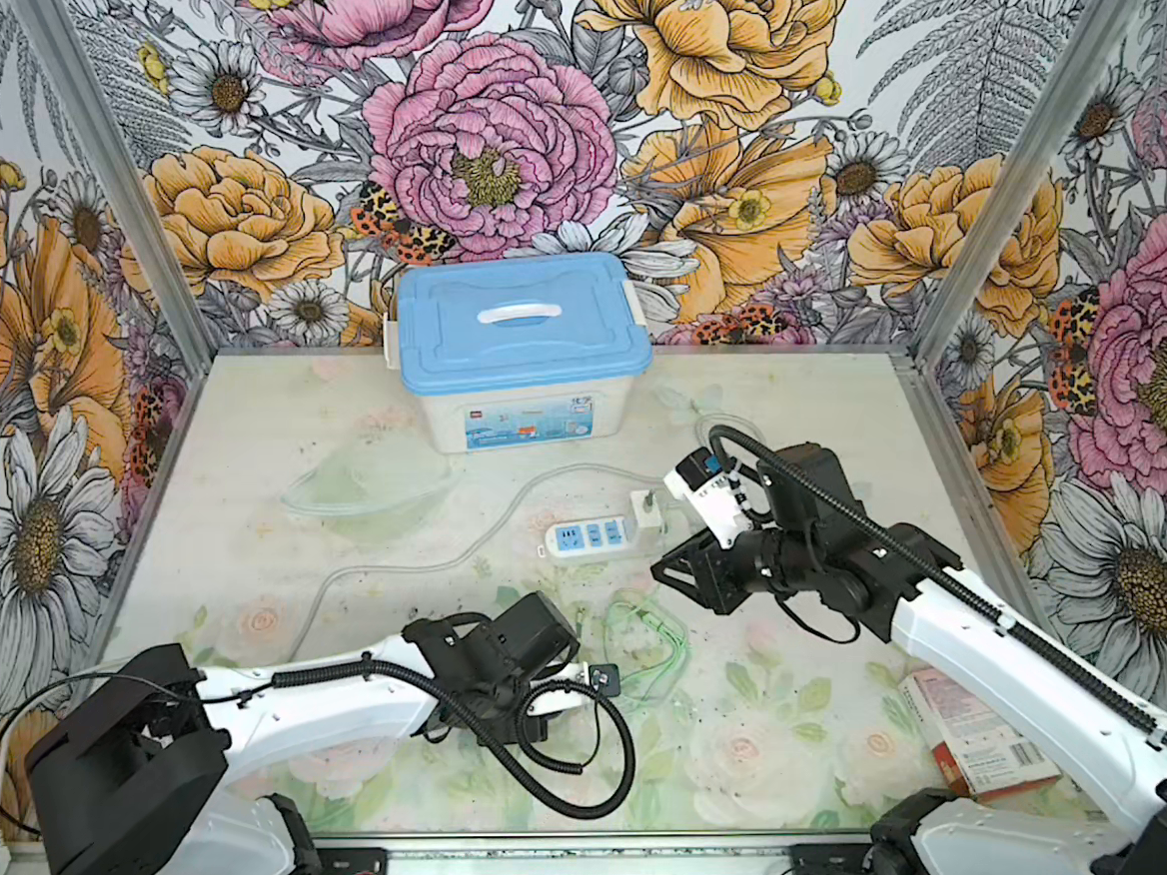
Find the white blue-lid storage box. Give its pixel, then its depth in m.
(499, 352), 0.999 m
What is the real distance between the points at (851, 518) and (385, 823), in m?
0.58
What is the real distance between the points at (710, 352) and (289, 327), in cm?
70.9
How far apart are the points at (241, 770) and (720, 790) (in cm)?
54.8
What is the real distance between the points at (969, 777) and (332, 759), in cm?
67.7
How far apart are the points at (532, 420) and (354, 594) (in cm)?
33.0
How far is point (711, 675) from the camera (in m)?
0.90
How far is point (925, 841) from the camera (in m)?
0.64
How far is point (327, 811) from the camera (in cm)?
80.4
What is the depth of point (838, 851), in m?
0.78
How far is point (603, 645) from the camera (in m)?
0.92
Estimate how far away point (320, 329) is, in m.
1.26
